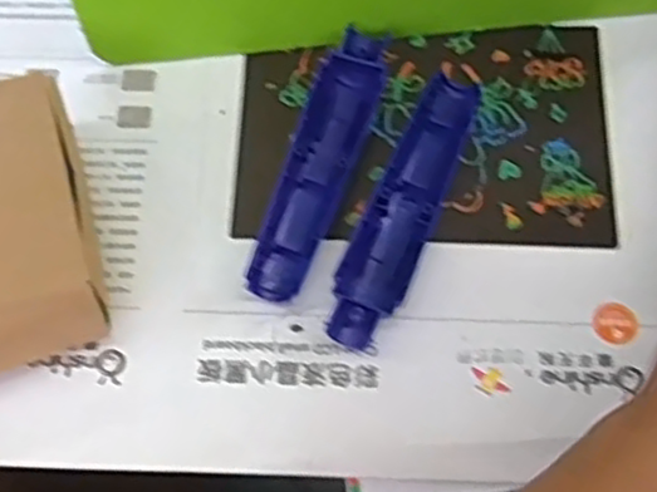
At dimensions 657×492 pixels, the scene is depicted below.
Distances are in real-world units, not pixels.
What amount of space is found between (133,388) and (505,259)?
21.0cm

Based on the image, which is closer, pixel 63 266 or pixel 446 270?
pixel 63 266

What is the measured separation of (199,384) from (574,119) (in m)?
0.259

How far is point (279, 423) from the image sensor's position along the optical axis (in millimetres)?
434

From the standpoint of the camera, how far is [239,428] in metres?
0.433

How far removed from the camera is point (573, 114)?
49.8 cm

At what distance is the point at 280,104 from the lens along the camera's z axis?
507 millimetres

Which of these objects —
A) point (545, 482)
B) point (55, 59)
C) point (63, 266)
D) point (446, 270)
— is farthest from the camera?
point (55, 59)

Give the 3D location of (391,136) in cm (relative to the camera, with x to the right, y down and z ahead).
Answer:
(3.6, -6.3, 49.6)

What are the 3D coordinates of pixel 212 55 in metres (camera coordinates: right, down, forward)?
(-0.070, -0.115, 0.518)

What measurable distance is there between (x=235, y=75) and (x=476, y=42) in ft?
0.479

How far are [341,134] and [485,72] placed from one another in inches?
3.79

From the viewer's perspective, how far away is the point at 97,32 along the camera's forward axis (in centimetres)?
48.2

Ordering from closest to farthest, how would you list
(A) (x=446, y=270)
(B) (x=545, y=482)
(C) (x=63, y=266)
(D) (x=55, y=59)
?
(B) (x=545, y=482), (C) (x=63, y=266), (A) (x=446, y=270), (D) (x=55, y=59)

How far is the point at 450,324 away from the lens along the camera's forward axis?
0.455 metres

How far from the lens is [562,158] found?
48.8 centimetres

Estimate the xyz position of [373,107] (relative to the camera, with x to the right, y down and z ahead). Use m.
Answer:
(0.026, -0.081, 0.499)

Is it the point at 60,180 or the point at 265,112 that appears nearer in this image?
the point at 60,180

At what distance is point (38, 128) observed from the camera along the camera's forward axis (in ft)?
1.437

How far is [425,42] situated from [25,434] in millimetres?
317

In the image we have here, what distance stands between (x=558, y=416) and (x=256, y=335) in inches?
6.26

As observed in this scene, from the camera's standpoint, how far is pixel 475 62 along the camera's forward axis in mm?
512
